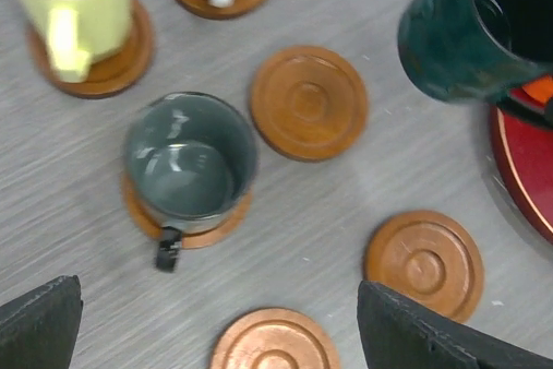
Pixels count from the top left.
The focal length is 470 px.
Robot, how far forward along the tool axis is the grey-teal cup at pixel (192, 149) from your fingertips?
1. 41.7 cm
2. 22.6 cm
2.
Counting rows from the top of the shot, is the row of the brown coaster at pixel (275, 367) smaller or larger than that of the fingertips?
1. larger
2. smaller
1.
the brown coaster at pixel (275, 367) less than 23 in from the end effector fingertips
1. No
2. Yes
2.
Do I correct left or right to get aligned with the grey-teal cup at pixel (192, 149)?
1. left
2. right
1.
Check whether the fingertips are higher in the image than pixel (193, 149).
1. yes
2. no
2.
